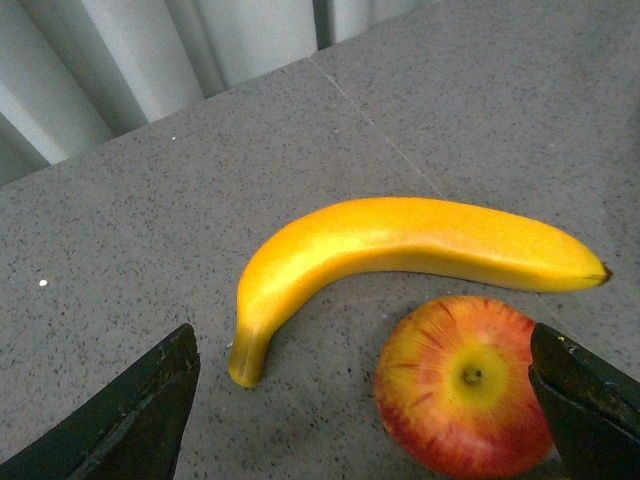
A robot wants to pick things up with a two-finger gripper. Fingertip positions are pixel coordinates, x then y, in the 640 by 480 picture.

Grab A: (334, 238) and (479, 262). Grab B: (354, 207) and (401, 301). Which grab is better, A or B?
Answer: B

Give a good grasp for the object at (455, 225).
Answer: [[386, 194], [426, 316]]

